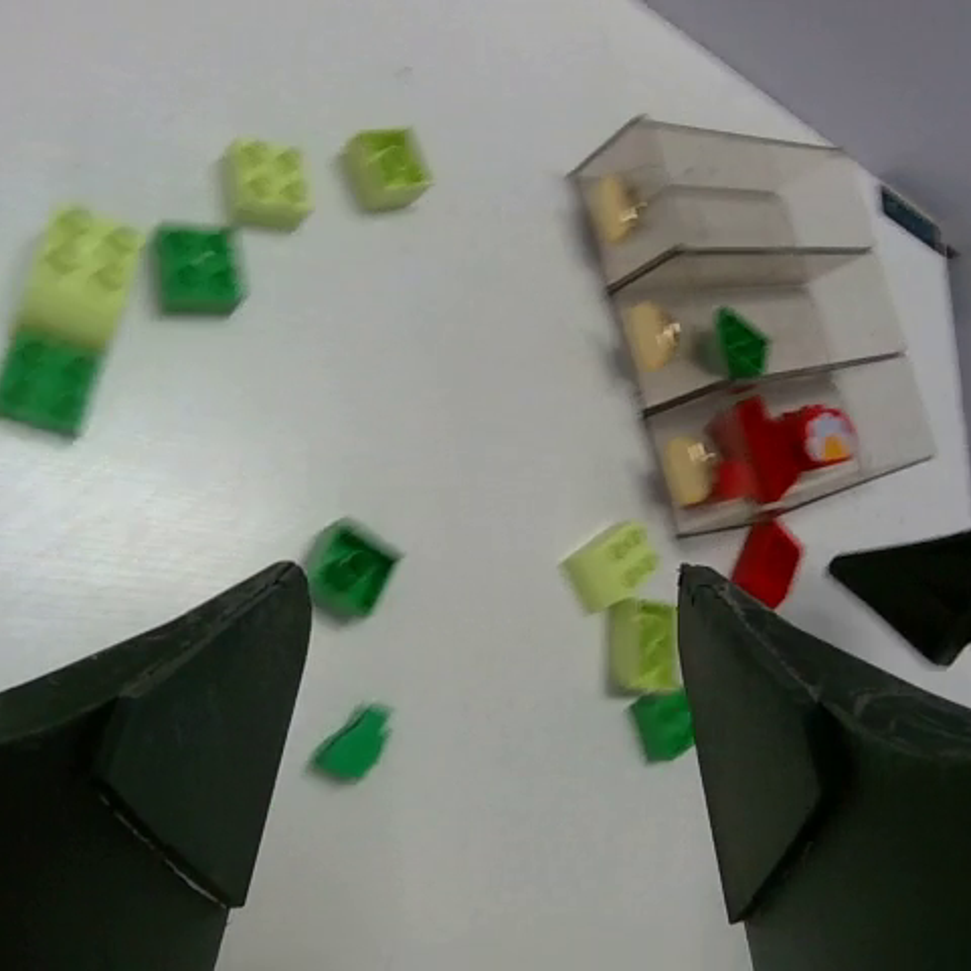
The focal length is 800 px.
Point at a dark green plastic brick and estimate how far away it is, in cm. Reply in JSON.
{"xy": [45, 375], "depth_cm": 29.3}
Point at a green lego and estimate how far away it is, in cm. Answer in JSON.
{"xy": [387, 170], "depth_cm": 38.9}
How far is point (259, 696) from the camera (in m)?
0.123
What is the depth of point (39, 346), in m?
0.293
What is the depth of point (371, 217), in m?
0.401
